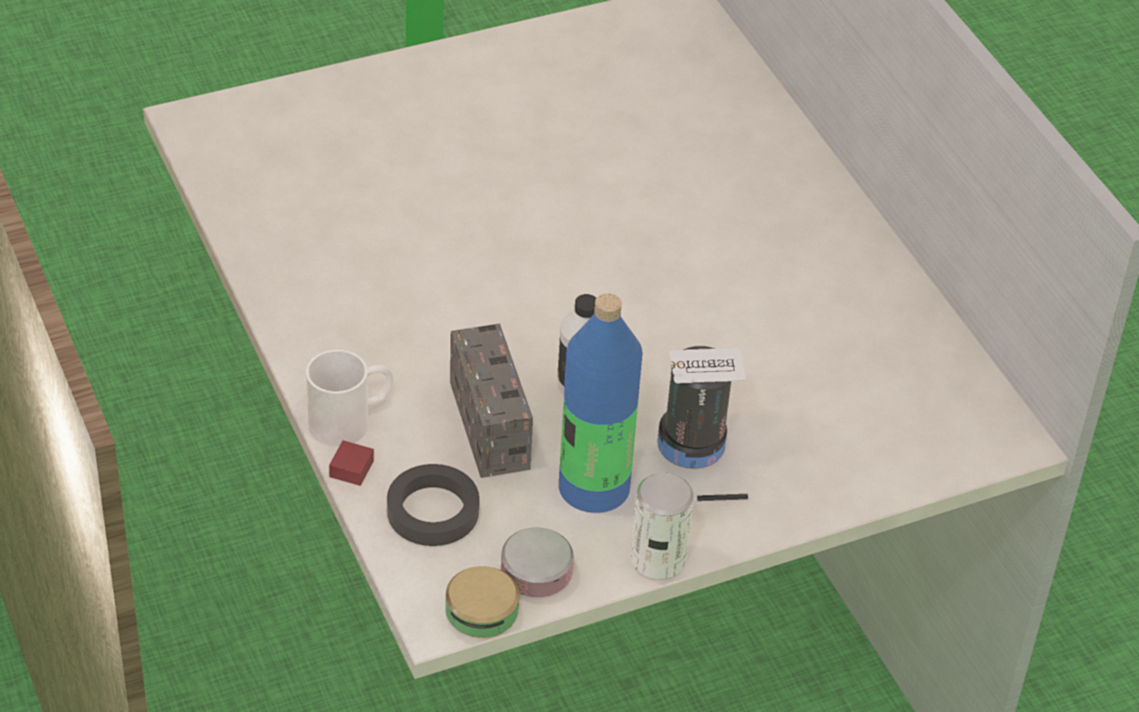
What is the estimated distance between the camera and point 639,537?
2.922 meters

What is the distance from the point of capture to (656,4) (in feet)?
12.298

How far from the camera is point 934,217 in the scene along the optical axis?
10.804ft

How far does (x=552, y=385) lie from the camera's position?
10.427 feet

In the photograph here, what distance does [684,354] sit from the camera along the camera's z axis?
302.1cm

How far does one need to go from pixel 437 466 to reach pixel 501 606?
0.238 metres

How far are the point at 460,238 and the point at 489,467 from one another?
0.433 metres

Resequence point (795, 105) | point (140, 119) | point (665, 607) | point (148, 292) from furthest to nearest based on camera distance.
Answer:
point (140, 119) → point (148, 292) → point (665, 607) → point (795, 105)

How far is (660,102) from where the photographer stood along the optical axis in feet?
11.766

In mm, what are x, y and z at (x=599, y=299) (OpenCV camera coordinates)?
(34, -64, 2843)

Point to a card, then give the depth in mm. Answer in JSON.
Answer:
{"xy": [707, 365], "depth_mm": 3010}

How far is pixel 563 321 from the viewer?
3110mm

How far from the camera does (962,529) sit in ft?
11.333

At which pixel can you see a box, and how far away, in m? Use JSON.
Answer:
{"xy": [490, 400], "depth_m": 3.025}

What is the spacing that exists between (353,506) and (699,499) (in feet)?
1.374

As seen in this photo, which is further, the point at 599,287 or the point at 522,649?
the point at 522,649

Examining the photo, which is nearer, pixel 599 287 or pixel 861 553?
pixel 599 287

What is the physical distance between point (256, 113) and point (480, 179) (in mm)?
341

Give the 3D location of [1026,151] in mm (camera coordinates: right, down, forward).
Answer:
(551, -246, 3029)
